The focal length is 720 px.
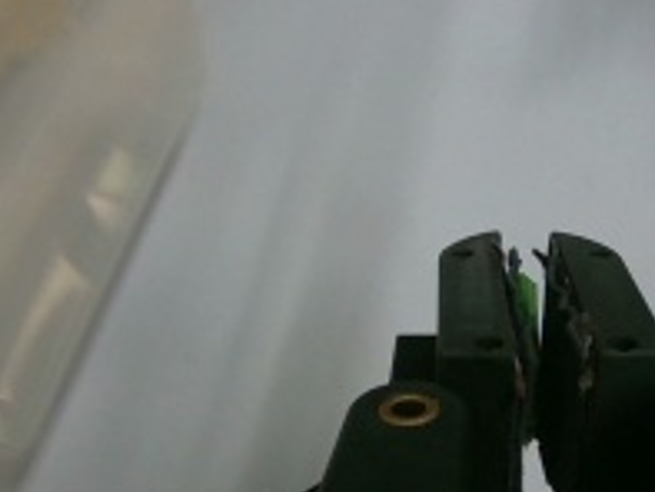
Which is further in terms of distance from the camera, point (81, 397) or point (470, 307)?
point (81, 397)

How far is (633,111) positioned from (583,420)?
192mm

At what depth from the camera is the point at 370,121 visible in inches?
9.33

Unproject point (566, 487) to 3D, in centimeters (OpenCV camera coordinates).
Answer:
(2.7, 2.7, 7.7)

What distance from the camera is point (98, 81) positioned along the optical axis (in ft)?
0.81

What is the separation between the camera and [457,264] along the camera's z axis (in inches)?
3.82

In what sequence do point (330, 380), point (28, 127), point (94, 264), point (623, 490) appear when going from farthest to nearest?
point (28, 127) > point (94, 264) > point (330, 380) > point (623, 490)

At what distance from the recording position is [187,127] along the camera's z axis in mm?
237

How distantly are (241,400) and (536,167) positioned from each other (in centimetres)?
11.5

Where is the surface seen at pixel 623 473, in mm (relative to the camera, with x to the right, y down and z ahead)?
(33, 25, 75)

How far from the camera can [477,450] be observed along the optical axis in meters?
0.08

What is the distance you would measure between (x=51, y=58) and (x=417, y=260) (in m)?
0.14

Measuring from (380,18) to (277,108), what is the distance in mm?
55

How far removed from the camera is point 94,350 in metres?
0.20

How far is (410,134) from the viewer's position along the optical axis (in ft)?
0.77

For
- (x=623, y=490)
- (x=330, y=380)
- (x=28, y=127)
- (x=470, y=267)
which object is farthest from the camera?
(x=28, y=127)

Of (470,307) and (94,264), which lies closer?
(470,307)

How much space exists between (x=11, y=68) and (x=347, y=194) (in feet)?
0.37

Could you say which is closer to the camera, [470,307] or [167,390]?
[470,307]

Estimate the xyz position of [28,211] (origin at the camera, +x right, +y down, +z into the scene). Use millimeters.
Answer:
(-83, -10, 222)

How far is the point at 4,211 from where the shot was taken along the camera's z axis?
222mm

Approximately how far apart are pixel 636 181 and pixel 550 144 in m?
0.03

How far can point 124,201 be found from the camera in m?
0.22
